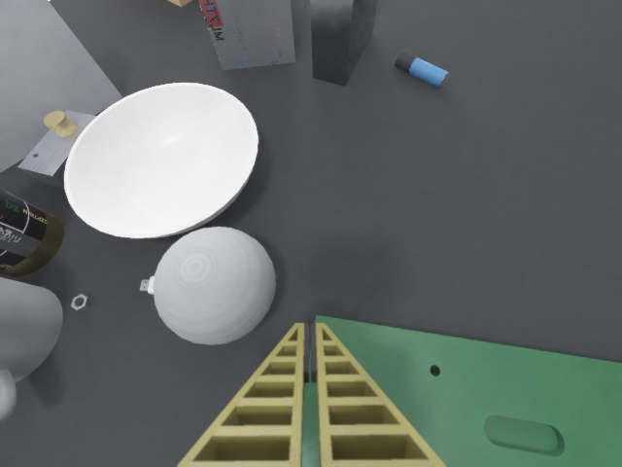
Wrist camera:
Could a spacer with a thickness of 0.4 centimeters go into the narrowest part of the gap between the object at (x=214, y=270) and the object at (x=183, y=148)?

yes

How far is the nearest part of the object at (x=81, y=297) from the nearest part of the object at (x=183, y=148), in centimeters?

5.2 centimeters

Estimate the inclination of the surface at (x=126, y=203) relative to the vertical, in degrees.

49°

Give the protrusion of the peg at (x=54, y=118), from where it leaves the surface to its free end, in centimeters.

1.2 centimeters

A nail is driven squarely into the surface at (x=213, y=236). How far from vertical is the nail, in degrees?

35°

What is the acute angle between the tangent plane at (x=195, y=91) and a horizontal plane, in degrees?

69°

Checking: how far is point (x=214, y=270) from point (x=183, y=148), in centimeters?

15.8 centimeters

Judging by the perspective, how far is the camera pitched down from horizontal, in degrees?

66°

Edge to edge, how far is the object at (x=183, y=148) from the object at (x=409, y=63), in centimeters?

16.2 centimeters

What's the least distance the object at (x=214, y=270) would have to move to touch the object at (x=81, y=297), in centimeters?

7.2 centimeters

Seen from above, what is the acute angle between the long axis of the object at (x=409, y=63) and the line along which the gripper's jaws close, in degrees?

41°

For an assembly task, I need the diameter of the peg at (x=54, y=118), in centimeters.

1.6 centimeters

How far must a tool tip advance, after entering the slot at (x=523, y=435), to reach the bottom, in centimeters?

0.5 centimeters

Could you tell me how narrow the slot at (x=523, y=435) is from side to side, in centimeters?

1.4 centimeters

